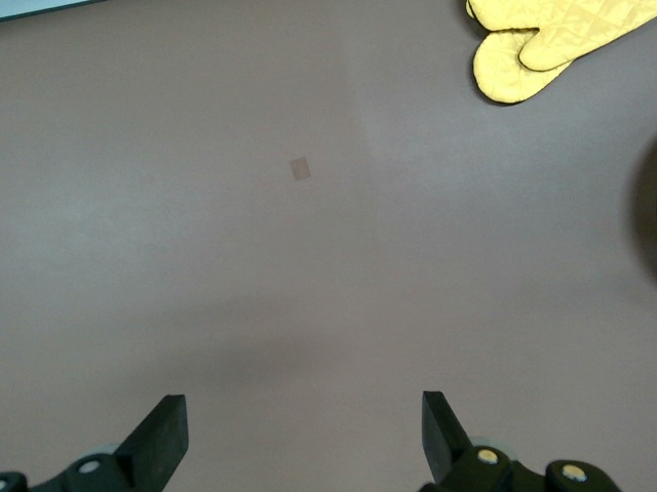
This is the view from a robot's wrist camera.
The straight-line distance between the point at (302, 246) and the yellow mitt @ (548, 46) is 41.7 cm.
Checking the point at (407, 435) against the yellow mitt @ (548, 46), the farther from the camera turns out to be the point at (407, 435).
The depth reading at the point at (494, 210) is 55.3 cm.
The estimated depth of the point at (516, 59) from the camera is 52.1 cm.
